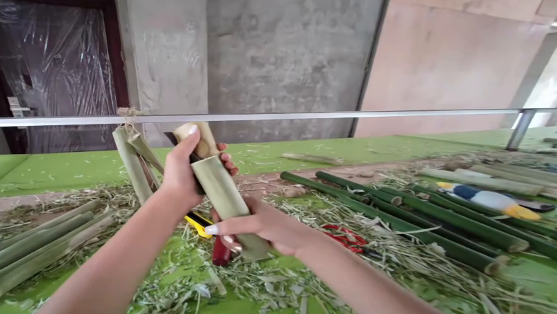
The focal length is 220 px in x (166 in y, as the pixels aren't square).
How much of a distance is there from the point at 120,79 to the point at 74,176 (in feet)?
4.837

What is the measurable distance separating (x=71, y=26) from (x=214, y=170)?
2112 mm

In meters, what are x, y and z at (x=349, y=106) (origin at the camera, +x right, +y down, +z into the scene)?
(0.844, -0.851, 3.300)

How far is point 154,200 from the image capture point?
21.4 cm

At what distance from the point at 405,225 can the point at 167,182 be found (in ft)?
1.535

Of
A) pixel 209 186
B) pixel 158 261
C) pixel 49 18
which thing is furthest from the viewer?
pixel 49 18

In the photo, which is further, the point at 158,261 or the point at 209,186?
the point at 158,261

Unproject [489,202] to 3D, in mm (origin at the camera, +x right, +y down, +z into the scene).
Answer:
(449, 137, 674)

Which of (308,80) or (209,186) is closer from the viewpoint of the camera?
(209,186)

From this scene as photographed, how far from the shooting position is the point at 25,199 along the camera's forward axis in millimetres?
421

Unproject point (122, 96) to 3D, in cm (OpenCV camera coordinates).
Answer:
(-132.9, -72.1, 168.3)

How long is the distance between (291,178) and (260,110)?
194.8 centimetres

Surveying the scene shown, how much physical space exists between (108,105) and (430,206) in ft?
6.917

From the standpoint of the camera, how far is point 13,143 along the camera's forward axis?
4.468 feet

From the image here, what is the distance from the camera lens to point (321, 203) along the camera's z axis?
2.054ft

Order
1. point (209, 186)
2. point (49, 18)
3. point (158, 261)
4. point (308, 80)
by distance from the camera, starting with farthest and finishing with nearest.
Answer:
1. point (308, 80)
2. point (49, 18)
3. point (158, 261)
4. point (209, 186)

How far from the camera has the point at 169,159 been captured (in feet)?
0.762

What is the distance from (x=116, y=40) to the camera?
56.65 inches

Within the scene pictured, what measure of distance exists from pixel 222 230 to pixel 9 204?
0.627 metres

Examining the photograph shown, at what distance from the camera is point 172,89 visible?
145.5 centimetres

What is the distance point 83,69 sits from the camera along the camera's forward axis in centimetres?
142.1

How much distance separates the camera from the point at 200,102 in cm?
163.8
